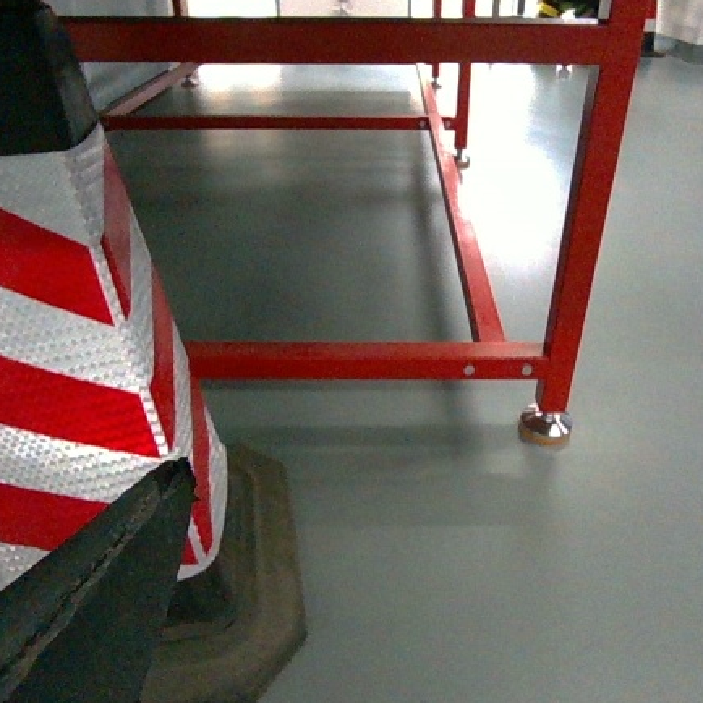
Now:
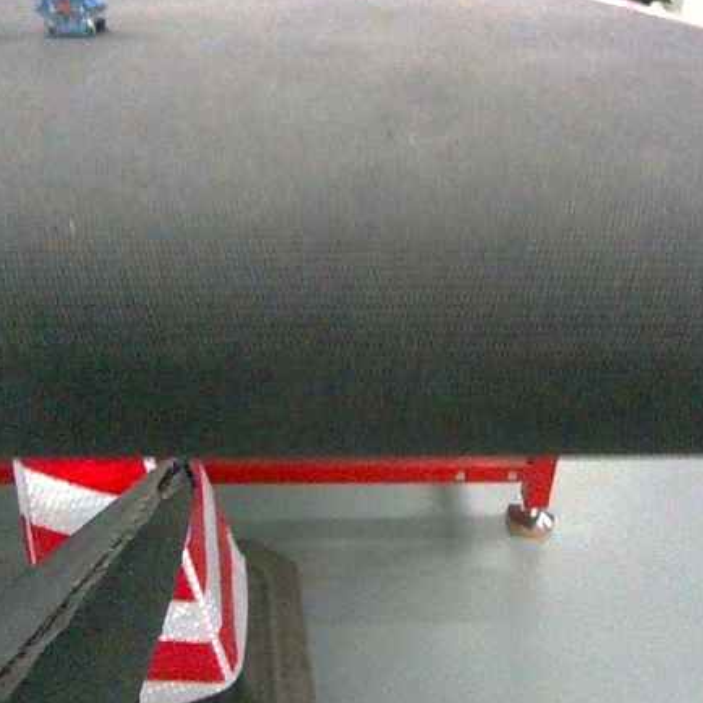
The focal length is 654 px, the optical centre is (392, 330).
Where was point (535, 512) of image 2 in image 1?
[551, 418]
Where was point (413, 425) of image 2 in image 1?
out of view
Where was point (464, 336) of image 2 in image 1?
out of view
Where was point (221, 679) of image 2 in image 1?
[194, 562]
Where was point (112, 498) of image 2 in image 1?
[57, 309]
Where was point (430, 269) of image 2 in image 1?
out of view
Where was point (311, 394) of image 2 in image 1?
out of view
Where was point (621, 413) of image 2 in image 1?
out of view
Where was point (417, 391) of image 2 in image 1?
out of view
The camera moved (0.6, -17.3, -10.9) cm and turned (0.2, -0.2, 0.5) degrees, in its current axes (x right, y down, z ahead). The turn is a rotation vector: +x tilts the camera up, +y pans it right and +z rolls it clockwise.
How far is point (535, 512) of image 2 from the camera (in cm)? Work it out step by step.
In image 1: (551, 418)
Lens distortion: small
Corrected for the turn = (551, 418) rotated by (-0.2, 0.2, -0.5) degrees = (554, 419)
Parallax in y = 419 - 512 = -93 px
Pixels from centre = 419 - 330 = 89 px
Depth = (focal length × move down - pixels from centre × move ahead) / parallax = (654 × (-17.3) - 89 × (-10.9)) / (-93) = (-11314.2 - (-970.1)) / (-93) = -10344.1 / (-93) = 111.2 cm
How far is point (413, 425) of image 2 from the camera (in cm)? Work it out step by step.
In image 1: out of view, so can't triangulate
Depth ≈ 17.5 cm
